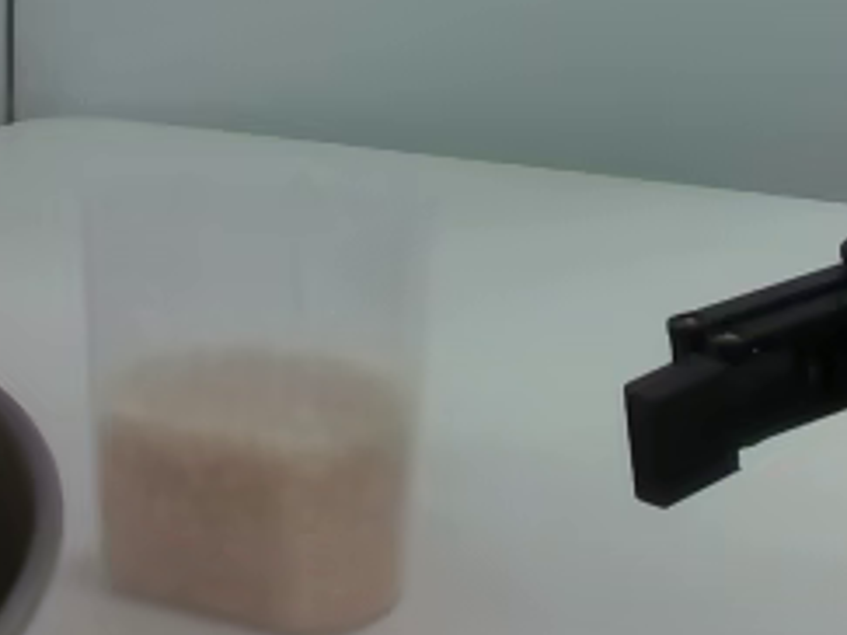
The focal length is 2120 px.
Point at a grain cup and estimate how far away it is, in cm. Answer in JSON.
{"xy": [252, 301], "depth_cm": 37.2}
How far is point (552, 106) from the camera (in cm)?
87.7
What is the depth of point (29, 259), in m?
0.68
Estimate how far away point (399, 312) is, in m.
0.38
